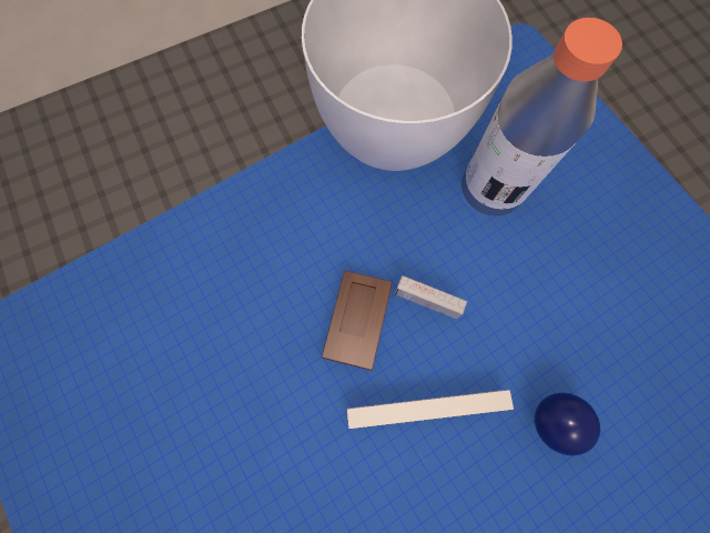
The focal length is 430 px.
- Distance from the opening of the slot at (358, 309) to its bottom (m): 0.004
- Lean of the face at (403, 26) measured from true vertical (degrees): 13
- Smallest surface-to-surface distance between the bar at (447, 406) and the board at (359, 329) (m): 0.026
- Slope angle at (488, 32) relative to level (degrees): 87
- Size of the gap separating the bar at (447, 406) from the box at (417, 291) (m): 0.059
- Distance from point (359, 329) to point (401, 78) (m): 0.246
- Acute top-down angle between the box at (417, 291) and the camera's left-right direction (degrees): 23
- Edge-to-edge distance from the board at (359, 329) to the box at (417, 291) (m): 0.004
